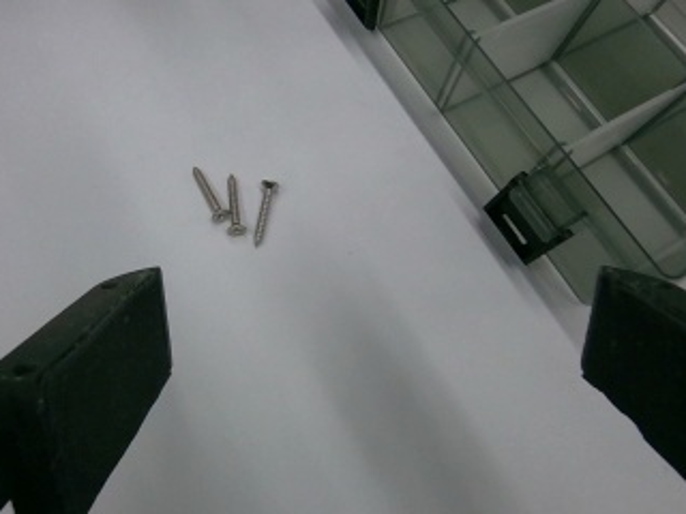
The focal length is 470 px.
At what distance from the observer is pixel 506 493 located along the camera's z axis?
147 millimetres

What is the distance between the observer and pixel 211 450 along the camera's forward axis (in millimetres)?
142

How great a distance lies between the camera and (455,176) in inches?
7.19

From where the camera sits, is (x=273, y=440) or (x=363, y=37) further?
(x=363, y=37)

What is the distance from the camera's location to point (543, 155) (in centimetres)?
14.6

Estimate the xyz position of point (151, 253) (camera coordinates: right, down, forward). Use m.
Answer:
(-0.067, -0.001, 0.160)

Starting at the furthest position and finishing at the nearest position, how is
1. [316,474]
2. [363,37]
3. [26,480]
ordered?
[363,37]
[316,474]
[26,480]

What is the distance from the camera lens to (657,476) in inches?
6.03

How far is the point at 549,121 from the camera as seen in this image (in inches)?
7.69

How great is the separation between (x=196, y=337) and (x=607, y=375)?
118 millimetres

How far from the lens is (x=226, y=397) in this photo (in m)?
0.15

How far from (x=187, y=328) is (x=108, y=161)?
0.233 feet

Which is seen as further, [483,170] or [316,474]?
[483,170]

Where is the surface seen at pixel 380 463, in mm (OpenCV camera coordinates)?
(12, 65, 146)

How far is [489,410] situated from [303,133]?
12.1cm

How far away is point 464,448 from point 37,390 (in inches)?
5.11

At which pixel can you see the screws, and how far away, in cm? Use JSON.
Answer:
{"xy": [234, 202], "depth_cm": 16.8}

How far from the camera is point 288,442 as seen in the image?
14.5 centimetres
